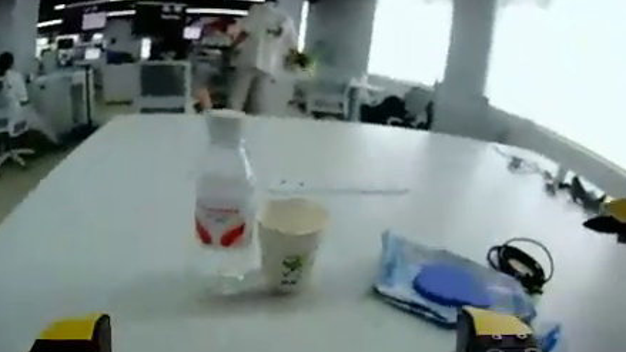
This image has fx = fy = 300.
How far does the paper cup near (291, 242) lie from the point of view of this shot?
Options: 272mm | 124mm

272mm

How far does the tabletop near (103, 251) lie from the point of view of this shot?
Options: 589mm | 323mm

323mm

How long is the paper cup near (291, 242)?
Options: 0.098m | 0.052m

0.098m

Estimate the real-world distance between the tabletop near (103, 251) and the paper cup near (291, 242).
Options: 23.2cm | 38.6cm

23.2cm

